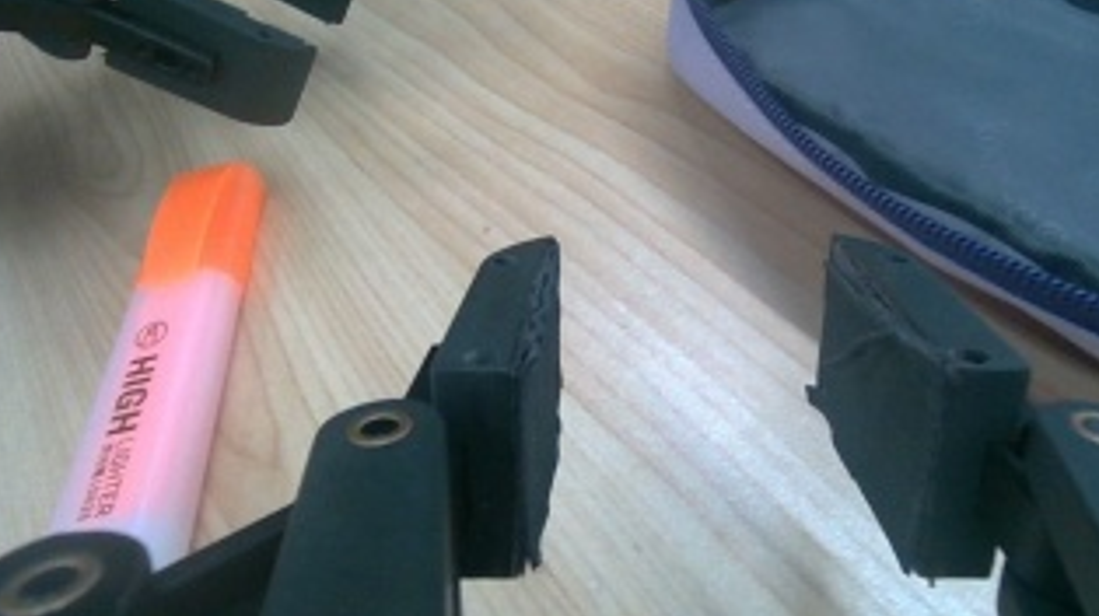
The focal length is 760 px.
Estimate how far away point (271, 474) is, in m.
0.156
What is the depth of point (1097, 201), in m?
0.159
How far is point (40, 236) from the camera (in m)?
0.216
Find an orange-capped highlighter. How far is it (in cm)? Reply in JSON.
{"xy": [131, 491], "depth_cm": 14.1}
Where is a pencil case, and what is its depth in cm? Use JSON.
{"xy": [911, 33], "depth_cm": 20.4}
